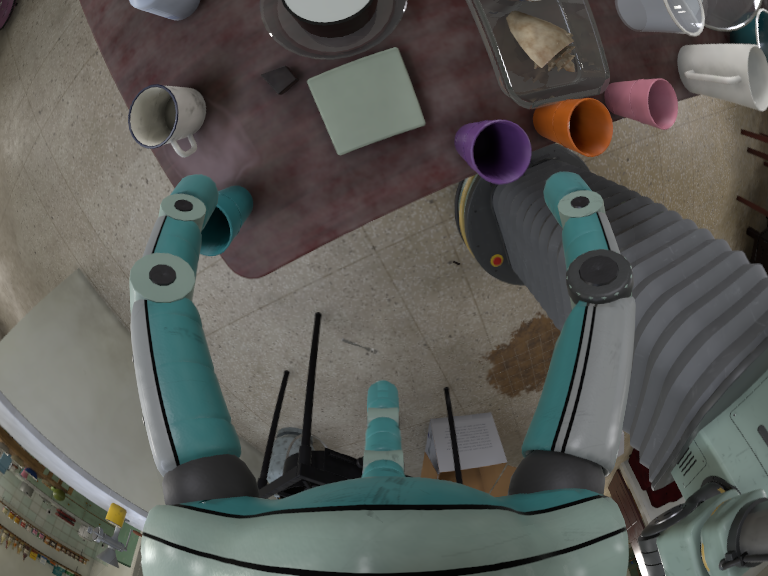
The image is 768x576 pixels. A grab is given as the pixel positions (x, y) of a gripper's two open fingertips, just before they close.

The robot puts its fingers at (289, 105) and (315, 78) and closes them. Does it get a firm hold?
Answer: No

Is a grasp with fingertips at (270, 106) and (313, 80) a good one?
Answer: No

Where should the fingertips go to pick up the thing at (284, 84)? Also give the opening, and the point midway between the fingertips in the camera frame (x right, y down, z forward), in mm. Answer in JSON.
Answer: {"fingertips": [[262, 66], [300, 91]], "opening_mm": 69, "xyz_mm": [-138, -281, 353]}

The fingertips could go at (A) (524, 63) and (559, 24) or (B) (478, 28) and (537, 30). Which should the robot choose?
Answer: A

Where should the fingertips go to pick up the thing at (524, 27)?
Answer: [[521, 60], [561, 25]]

